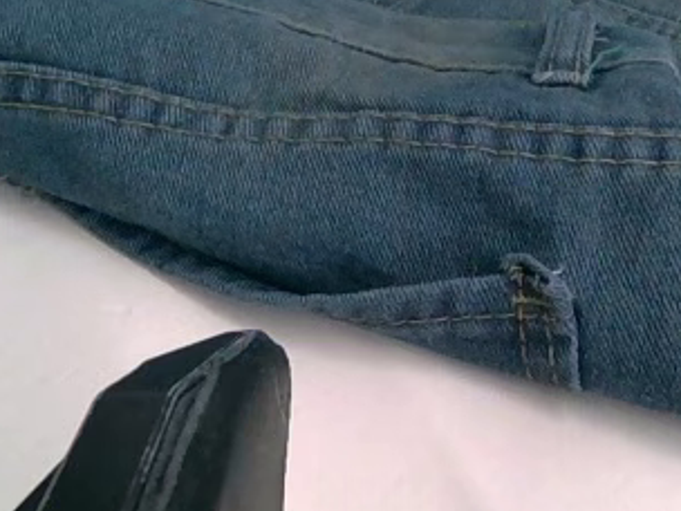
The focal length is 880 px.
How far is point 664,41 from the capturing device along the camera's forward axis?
0.627ft

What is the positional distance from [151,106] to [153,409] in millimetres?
145

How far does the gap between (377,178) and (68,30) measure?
93 millimetres

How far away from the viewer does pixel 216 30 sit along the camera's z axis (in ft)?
0.718

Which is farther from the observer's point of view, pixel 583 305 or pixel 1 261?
pixel 1 261

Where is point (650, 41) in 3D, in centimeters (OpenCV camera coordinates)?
(7.0, -4.9, 19.1)

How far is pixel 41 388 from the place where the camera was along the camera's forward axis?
20.3 cm

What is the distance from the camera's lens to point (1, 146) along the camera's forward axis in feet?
0.746

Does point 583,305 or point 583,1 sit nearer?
point 583,305

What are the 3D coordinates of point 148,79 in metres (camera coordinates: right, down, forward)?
(-0.044, -0.041, 0.213)

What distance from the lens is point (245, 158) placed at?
199 mm

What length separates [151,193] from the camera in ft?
0.682

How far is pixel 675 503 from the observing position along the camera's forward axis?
0.538 feet

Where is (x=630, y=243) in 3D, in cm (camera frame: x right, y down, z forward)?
(5.7, -0.3, 16.6)

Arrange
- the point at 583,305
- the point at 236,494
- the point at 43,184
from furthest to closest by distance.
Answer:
the point at 43,184 > the point at 583,305 > the point at 236,494

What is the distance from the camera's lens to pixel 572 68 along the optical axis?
0.612 ft

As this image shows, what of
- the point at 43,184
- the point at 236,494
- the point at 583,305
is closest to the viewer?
the point at 236,494

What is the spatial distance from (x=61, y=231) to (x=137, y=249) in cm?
2.8

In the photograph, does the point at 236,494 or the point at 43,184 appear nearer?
the point at 236,494

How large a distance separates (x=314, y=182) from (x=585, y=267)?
0.062 meters

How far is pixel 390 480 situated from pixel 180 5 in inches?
5.16

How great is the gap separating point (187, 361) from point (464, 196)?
0.340 ft

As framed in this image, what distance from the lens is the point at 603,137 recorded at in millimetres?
172
